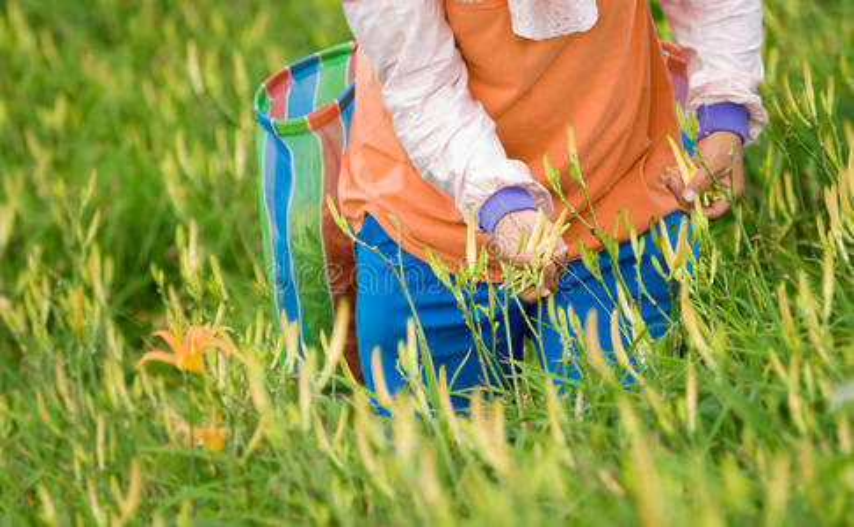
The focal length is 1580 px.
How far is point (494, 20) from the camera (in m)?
1.980
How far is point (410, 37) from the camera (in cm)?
192.7
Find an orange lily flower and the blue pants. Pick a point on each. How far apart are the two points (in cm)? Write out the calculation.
Orange lily flower: at (188, 346), depth ≈ 195.3 cm
Blue pants: at (503, 325), depth ≈ 218.3 cm
Gap in the image plane ≈ 39.9 cm
Depth gap = 218.3 - 195.3 = 23.0 cm
Straight-line distance = √(gap in the image plane² + depth gap²) = √(39.9² + 23.0²) = 46.1 cm
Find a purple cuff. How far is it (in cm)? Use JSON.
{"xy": [503, 206], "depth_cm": 193.3}
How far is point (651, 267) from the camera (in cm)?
214.8
